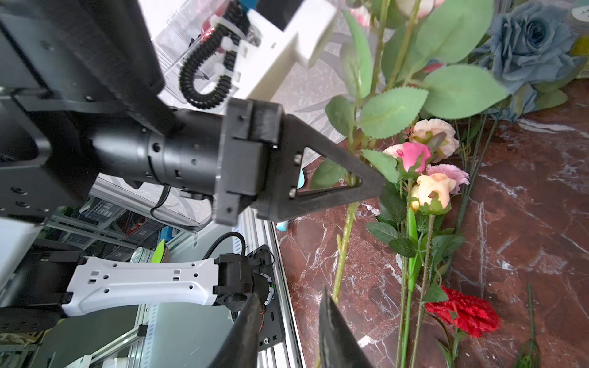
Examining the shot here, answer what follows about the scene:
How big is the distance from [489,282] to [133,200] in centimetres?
79.1

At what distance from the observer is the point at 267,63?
130 millimetres

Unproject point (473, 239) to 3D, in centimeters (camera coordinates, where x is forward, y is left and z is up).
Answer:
(31.7, -28.6, -7.8)

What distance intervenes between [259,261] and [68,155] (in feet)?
1.410

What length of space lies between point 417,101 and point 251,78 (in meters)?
0.104

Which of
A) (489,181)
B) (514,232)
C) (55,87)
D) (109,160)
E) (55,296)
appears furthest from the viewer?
(489,181)

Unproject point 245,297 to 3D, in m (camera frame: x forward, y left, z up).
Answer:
(0.379, 0.077, -0.191)

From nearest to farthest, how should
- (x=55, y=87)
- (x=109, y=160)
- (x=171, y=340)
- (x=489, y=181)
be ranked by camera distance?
1. (x=55, y=87)
2. (x=109, y=160)
3. (x=489, y=181)
4. (x=171, y=340)

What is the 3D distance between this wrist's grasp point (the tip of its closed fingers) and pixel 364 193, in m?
0.086

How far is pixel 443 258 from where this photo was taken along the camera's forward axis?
1.058ft

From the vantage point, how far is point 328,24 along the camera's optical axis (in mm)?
128

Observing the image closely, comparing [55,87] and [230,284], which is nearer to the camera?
[55,87]

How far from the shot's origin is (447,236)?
0.974 feet

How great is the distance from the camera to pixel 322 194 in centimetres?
14.2

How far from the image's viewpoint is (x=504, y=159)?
0.341m

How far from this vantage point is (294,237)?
1.641ft

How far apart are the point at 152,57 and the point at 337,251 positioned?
0.408 metres

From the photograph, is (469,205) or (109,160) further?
(469,205)

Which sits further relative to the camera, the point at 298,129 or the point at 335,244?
the point at 335,244

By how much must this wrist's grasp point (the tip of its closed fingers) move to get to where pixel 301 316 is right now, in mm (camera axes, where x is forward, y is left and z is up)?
(313, -27, -191)

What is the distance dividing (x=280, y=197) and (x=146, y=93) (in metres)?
0.091

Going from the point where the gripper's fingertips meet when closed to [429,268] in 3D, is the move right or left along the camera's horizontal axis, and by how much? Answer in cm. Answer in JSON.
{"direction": "right", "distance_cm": 20.6}

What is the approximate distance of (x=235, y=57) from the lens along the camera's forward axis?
0.138 m

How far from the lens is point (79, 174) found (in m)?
0.133

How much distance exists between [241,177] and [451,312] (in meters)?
0.312

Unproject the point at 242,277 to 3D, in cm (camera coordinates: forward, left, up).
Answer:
(38.5, 8.4, -16.0)

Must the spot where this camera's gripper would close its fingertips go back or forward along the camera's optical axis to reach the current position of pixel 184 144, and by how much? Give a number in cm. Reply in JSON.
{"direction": "forward", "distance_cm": 3.6}
